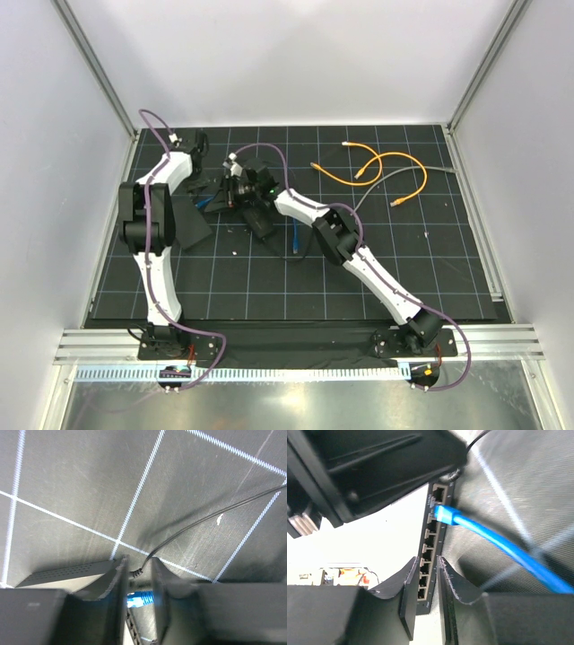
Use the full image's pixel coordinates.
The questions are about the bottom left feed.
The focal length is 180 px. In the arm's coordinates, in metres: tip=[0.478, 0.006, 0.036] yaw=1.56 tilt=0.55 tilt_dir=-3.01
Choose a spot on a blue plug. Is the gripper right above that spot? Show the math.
Blue plug: at (141, 599)
Where the gripper would land: (142, 549)
Gap right in the picture ≈ 0.000 m
Gap up in the picture ≈ -0.046 m
Picture right, in the arm's axes = (cos(yaw), sin(yaw)) = (cos(1.56), sin(1.56)) = (0.011, 1.000)
Picture up, in the arm's axes = (-sin(yaw), cos(yaw)) = (-1.000, 0.011)
Move = gap right × picture right + gap up × picture up = 0.000 × (0.011, 1.000) + (-0.046) × (-1.000, 0.011) = (0.046, -0.001) m
New position = tip + move = (0.478, 0.006) + (0.046, -0.001) = (0.524, 0.005) m
Length of the move = √(0.046² + (-0.001)²) = 0.046 m
Lined up (within 0.02 m)? 0.046 ≥ 0.02, so no
